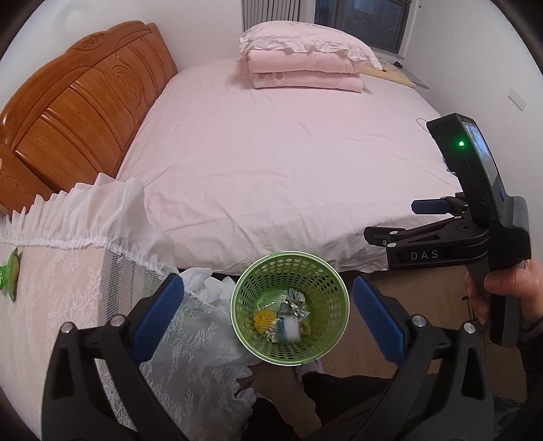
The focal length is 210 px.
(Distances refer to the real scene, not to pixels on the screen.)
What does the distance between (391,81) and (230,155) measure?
1557 mm

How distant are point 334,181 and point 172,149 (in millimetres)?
602

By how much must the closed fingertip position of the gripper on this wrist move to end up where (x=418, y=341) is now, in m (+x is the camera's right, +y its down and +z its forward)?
(0.056, 0.009, -0.079)

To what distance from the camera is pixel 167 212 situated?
57.3 centimetres

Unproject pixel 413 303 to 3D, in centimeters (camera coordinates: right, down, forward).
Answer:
(78.9, 44.7, 86.4)

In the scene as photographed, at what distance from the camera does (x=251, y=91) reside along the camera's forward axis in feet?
3.071

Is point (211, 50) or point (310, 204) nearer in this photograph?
point (310, 204)

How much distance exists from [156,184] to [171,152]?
0.516ft

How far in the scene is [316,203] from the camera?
581 mm

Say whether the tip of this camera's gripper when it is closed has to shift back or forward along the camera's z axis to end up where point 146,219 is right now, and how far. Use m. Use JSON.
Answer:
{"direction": "forward", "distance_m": 0.152}

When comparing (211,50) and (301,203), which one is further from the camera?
(211,50)

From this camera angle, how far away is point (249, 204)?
0.582m

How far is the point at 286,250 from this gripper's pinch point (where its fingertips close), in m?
0.427

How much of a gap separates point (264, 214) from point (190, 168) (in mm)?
310

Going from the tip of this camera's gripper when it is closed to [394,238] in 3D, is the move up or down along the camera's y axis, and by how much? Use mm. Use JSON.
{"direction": "up", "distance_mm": 20}

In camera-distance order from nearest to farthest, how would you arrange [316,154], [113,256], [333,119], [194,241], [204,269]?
[113,256]
[204,269]
[194,241]
[316,154]
[333,119]

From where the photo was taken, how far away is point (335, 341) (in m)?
0.383

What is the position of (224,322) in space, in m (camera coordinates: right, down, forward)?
(-0.094, 0.222, 0.413)

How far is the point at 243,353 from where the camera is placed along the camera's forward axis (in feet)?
1.595

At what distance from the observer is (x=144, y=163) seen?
0.680 m

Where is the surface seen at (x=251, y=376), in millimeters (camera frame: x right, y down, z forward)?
(-72, 698, 753)

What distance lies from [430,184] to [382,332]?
84.4cm

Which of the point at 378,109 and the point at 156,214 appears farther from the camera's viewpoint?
the point at 378,109

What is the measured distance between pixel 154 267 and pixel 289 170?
1.656ft

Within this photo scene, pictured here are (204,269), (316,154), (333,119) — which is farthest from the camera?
(333,119)

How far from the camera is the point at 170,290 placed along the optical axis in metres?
0.095

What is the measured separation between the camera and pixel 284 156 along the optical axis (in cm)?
67.8
